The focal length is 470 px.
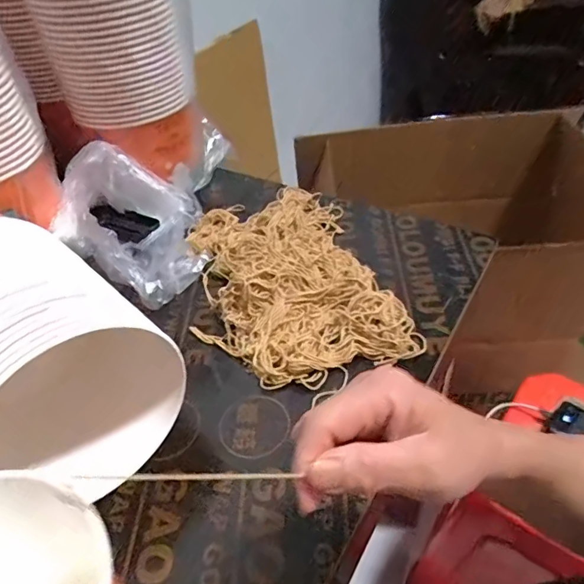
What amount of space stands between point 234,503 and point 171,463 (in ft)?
0.225

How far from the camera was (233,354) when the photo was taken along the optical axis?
1.605 feet

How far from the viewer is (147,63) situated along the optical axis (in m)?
0.599

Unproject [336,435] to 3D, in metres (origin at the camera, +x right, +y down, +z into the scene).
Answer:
(0.022, 0.071, 0.235)

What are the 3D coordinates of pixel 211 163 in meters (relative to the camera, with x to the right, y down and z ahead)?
(-0.129, -0.208, 0.765)

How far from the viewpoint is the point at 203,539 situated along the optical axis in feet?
1.186

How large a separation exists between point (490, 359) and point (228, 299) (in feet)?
2.271

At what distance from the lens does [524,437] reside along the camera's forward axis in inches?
11.12

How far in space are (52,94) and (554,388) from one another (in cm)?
88.4

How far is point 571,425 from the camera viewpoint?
29.18 inches

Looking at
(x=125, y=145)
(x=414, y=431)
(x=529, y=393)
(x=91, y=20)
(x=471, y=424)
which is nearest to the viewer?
(x=414, y=431)

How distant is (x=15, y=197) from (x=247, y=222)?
11.08 inches

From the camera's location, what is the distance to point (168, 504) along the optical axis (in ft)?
1.251

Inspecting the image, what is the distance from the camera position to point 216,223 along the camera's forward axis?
2.155 ft

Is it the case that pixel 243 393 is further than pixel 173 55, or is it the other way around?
pixel 173 55

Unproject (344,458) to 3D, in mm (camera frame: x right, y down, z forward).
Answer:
(25, 80, 226)

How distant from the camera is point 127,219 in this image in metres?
0.665

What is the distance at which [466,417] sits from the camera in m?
0.263

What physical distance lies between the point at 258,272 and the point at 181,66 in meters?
0.313

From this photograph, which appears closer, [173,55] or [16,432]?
[16,432]

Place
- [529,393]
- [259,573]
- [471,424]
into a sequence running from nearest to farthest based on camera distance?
1. [471,424]
2. [259,573]
3. [529,393]

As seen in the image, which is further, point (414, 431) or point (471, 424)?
point (471, 424)

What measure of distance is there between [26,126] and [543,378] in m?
0.847
